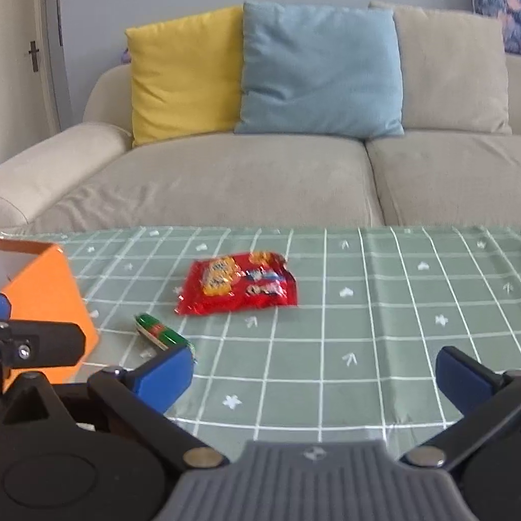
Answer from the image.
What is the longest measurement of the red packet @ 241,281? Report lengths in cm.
Around 12.1 cm.

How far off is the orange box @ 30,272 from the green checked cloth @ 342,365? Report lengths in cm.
Around 27.9 cm.

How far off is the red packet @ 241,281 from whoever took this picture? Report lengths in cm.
Around 38.7 cm.

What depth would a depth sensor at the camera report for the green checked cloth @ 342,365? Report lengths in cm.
Around 31.8 cm.

